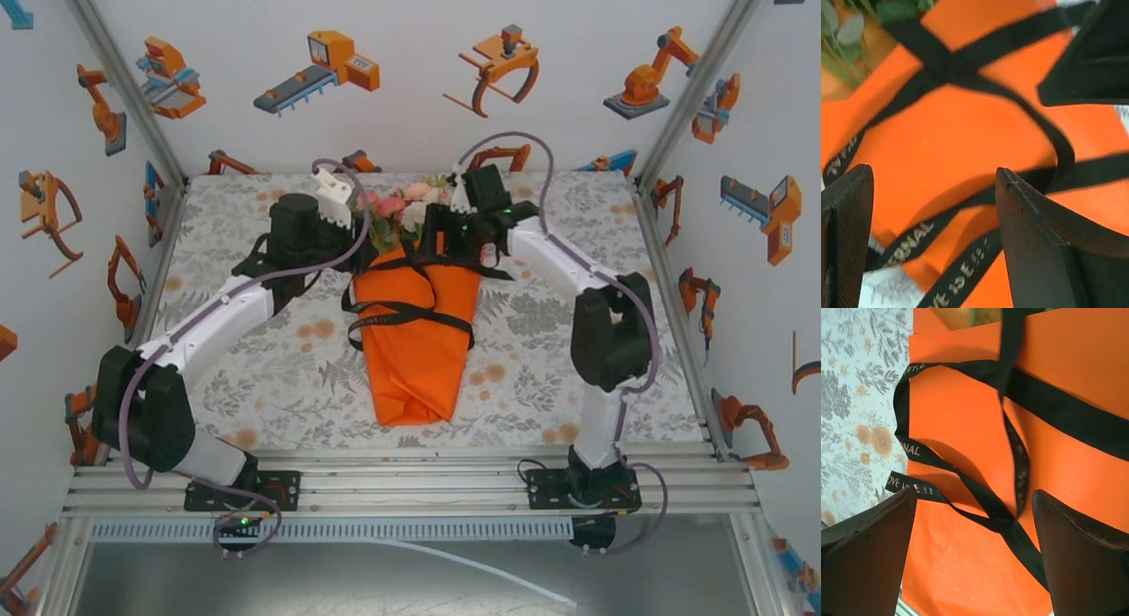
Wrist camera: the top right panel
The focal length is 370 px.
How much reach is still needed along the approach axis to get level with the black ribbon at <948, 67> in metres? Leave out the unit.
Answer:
0.159
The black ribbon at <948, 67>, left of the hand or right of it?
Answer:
right
